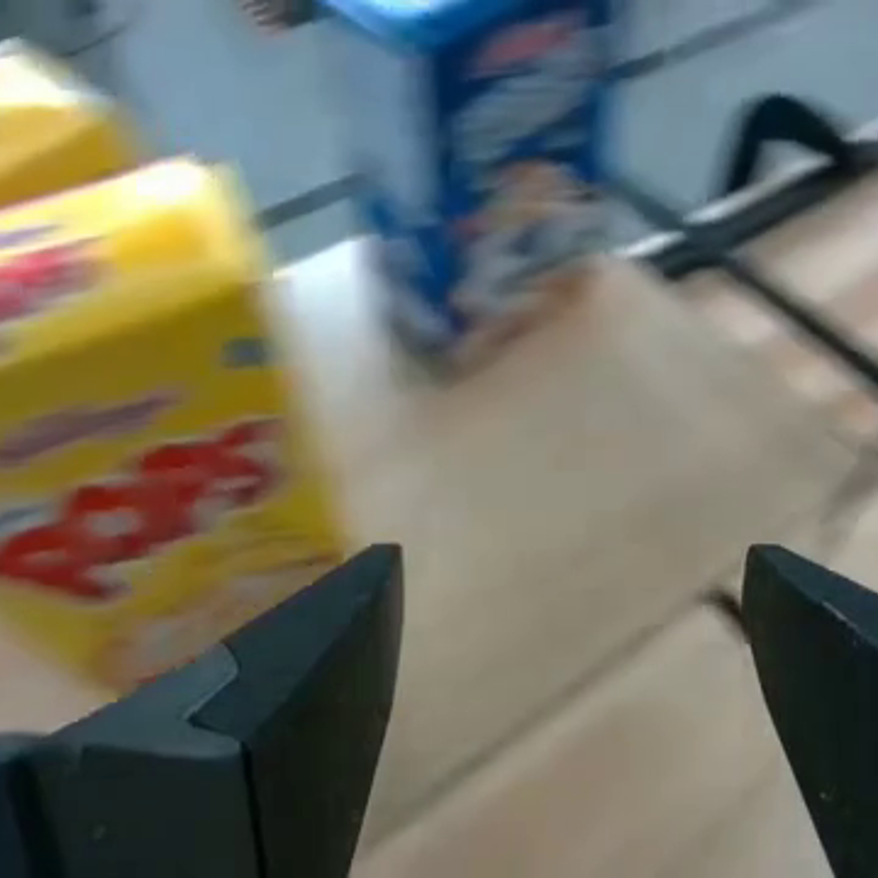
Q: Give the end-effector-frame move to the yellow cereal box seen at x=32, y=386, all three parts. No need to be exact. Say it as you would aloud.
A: left three inches, up one inch, forward one inch
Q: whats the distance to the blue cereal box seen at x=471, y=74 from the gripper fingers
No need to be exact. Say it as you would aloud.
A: six inches
